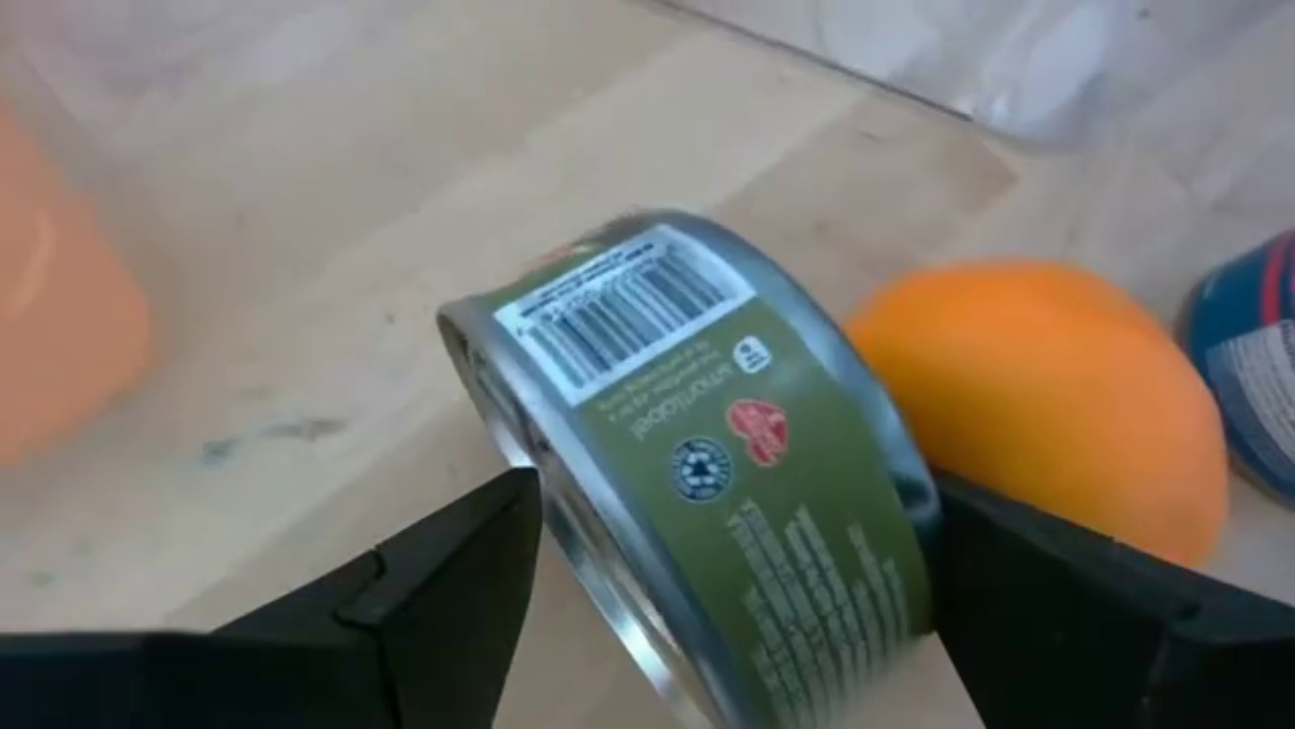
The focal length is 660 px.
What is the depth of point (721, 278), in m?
0.084
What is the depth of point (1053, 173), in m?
0.200
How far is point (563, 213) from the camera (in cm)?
16.7
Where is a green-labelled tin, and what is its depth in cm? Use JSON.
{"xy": [688, 456], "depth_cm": 7.4}
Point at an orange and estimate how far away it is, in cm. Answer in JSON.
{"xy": [1053, 406], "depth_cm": 10.6}
